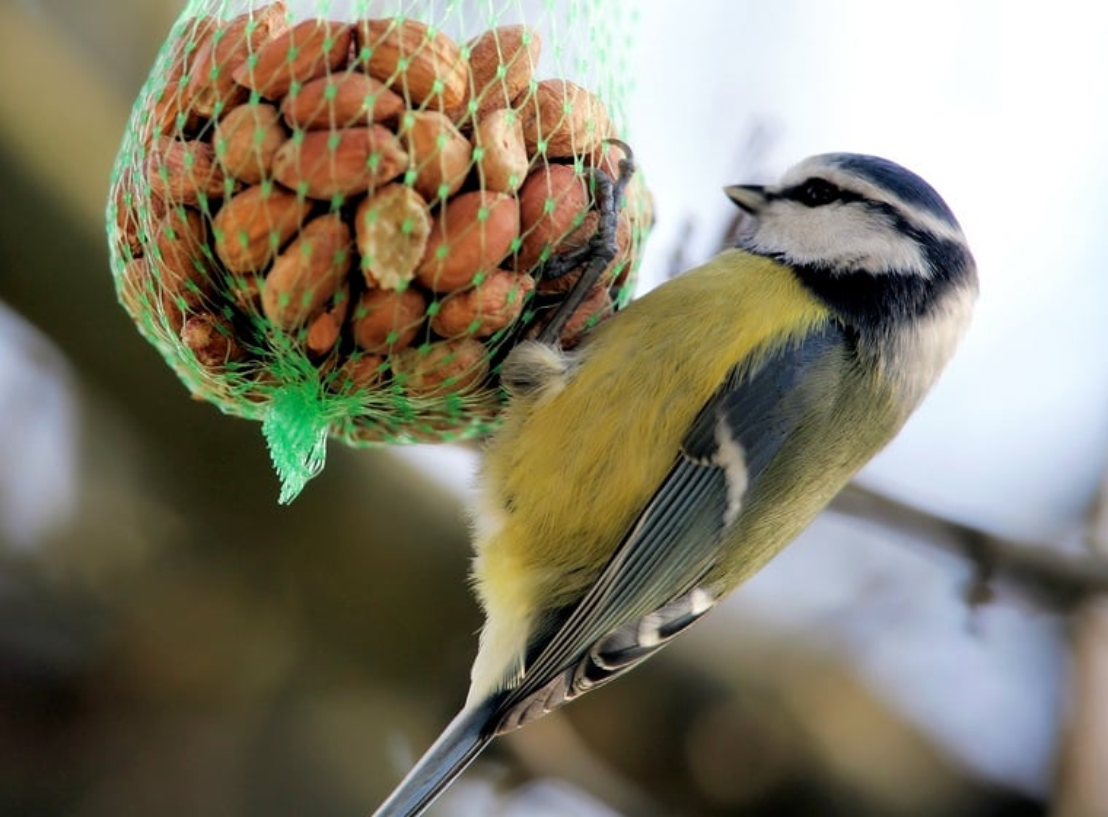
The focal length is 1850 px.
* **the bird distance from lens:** 22.2 centimetres
